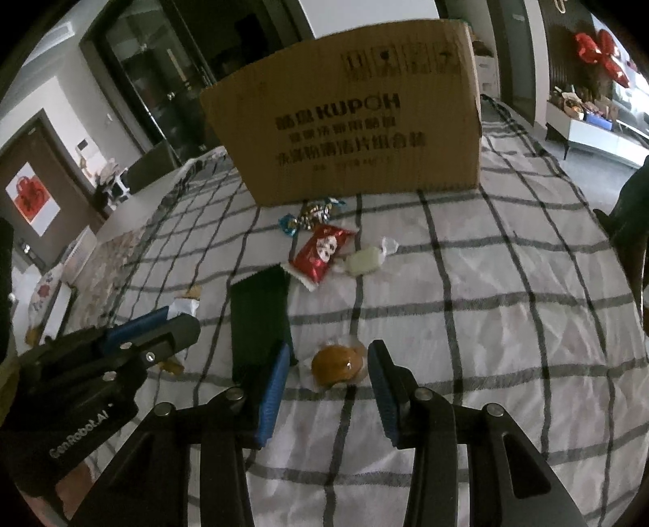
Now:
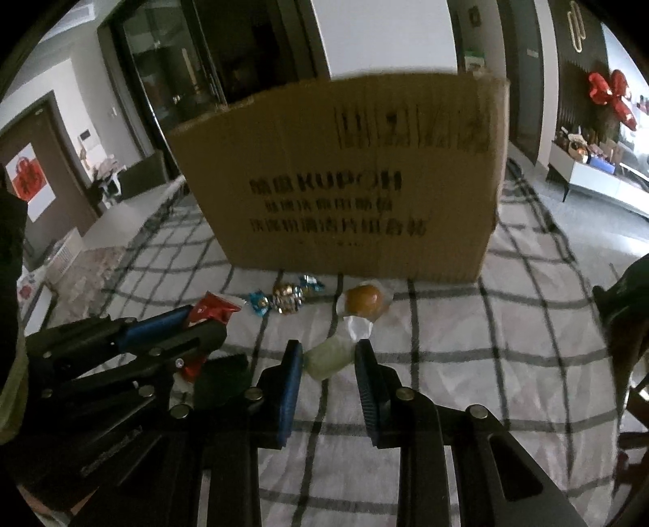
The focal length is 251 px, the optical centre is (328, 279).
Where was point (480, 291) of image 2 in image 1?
[483, 195]
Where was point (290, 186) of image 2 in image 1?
[310, 117]
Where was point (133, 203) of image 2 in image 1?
[141, 196]
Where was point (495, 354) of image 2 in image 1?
[506, 240]
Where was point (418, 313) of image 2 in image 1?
[431, 214]
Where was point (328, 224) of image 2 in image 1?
[345, 145]
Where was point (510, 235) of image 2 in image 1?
[503, 158]
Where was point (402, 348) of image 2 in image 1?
[422, 240]
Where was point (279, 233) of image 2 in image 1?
[302, 162]
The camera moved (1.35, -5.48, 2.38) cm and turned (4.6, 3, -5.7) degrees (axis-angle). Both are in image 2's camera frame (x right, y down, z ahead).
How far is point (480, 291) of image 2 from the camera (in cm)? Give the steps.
Match in image 1: (483, 195)
Lens distortion: too large to triangulate
Depth by eye ≈ 17.3 cm
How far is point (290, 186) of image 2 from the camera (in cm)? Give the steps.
Match in image 1: (310, 117)
Lens distortion: too large to triangulate
Depth by eye ≈ 15.3 cm
